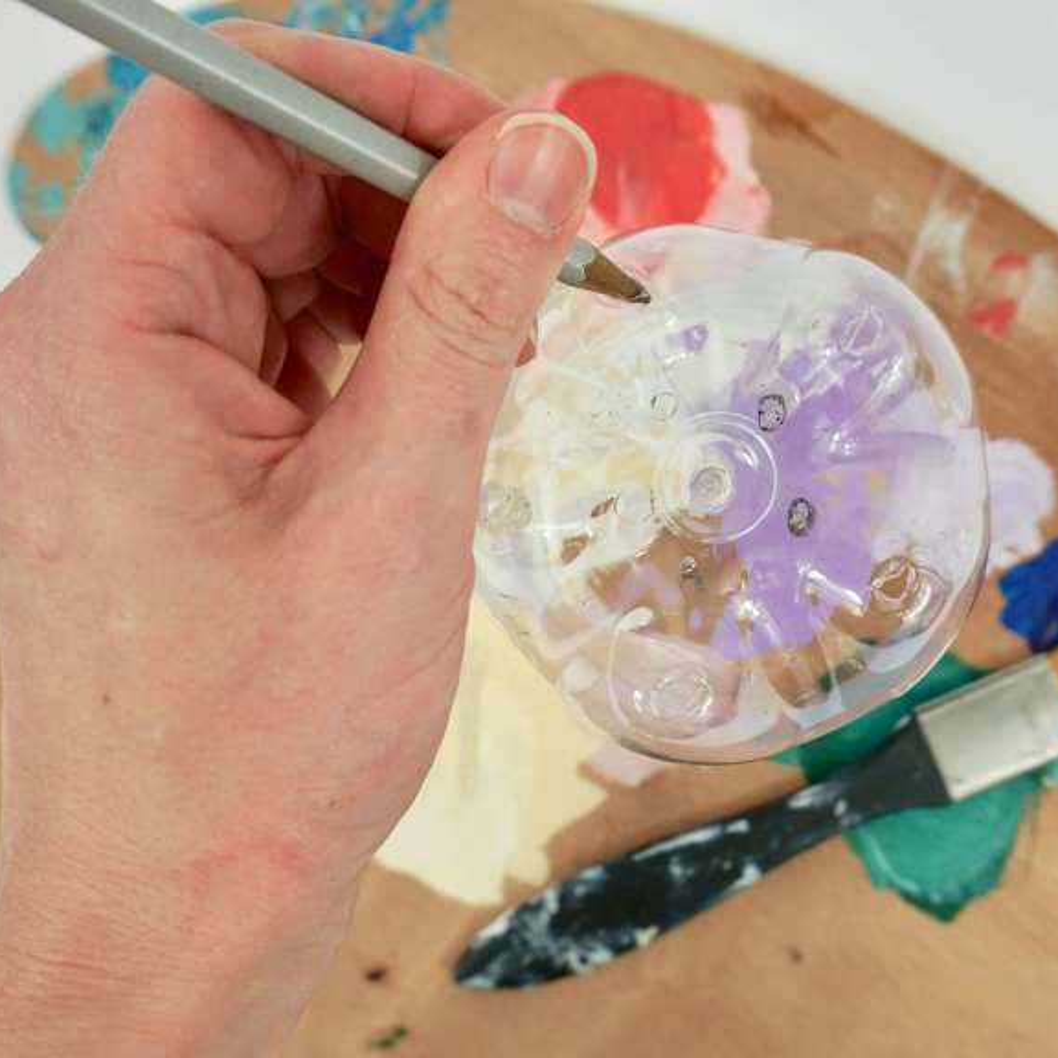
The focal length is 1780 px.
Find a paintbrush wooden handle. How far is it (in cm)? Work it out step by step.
Pixel: (691, 875)
Edges: (458, 979), (932, 761)
Apparent size = √((932 − 458)² + (979 − 761)²) = 522 px
Physical size ≈ 11.5 cm
Distance = focal length × physical size ÷ apparent size = 1780 × 11.5 ÷ 522 = 39.2 cm
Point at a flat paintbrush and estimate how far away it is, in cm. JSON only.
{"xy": [858, 794], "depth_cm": 38.8}
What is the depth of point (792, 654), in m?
0.354
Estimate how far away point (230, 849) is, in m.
0.310
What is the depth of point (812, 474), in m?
0.352
